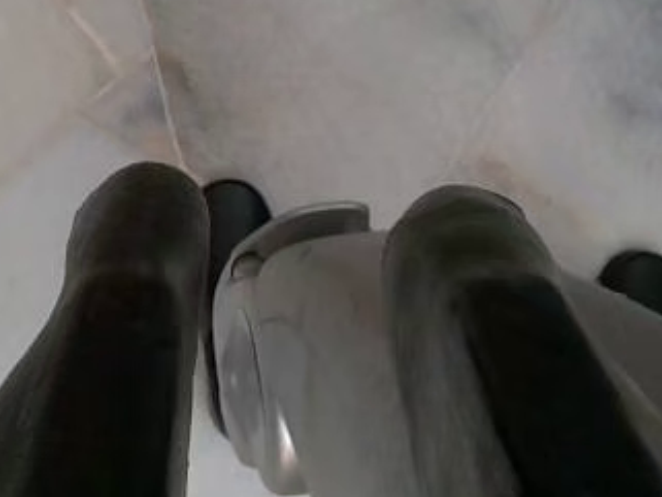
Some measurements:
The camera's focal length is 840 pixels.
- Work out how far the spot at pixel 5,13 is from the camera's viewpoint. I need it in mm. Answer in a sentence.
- From where the picture was taken, the spot at pixel 5,13 is about 600 mm away.
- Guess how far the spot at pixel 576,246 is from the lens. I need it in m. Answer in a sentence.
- The spot at pixel 576,246 is at a depth of 0.679 m.
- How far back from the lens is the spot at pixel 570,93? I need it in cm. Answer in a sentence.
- The z-distance from the camera to the spot at pixel 570,93 is 66.9 cm.
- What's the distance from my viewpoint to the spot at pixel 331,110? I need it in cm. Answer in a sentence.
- In camera coordinates, the spot at pixel 331,110 has a depth of 64.2 cm.
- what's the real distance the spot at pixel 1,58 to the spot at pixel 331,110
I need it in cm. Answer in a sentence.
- The distance from the spot at pixel 1,58 to the spot at pixel 331,110 is 25.3 cm.
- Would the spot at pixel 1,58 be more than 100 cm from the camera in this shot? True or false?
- false
